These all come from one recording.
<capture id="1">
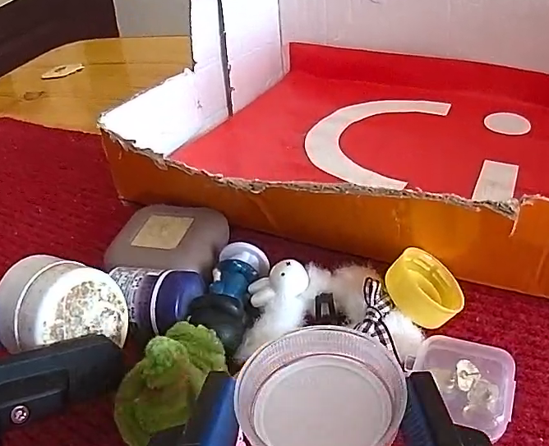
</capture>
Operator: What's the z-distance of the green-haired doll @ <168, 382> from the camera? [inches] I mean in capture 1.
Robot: It's about 5.7 inches away.
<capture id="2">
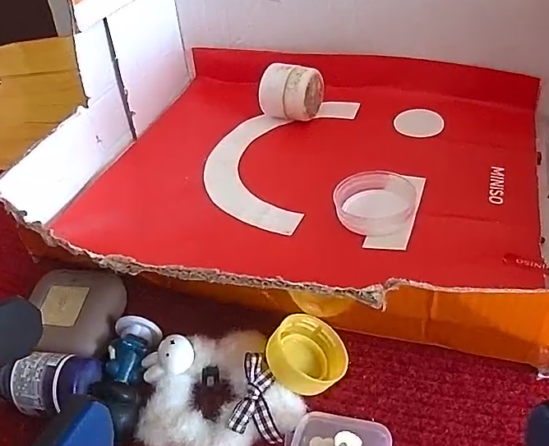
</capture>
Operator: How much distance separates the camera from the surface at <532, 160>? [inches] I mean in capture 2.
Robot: The camera is 10.7 inches from the surface at <532, 160>.
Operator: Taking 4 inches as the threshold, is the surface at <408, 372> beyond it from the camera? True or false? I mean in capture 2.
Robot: true
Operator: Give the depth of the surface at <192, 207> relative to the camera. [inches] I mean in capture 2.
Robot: 10.7 inches or so.
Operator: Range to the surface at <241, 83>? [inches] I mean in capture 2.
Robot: Close to 14.9 inches.
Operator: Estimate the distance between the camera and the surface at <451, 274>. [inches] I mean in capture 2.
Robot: Around 8.2 inches.
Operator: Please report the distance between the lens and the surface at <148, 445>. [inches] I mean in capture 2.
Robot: Around 6.8 inches.
